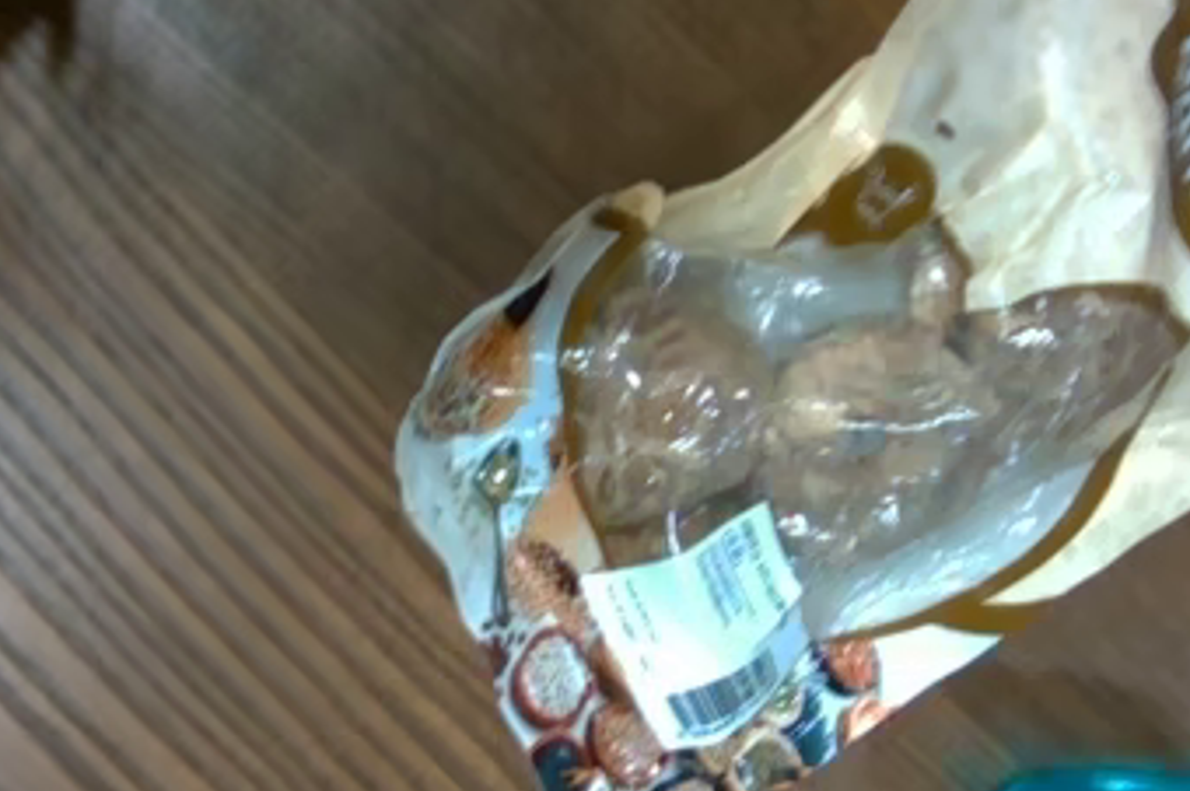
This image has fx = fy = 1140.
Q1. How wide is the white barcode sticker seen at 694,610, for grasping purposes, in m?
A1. 0.036 m

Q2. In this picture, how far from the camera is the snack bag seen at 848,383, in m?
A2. 0.208 m

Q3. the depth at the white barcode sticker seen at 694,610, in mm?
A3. 215 mm

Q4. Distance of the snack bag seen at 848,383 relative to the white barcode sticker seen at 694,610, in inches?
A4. 2.0 in

